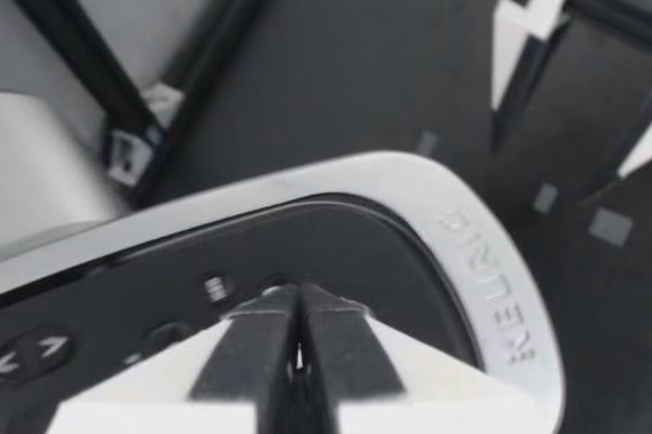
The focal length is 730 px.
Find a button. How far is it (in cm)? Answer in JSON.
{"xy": [39, 352], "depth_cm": 17.1}
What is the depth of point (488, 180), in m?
0.48
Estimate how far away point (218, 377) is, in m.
0.08
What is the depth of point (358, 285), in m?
0.18
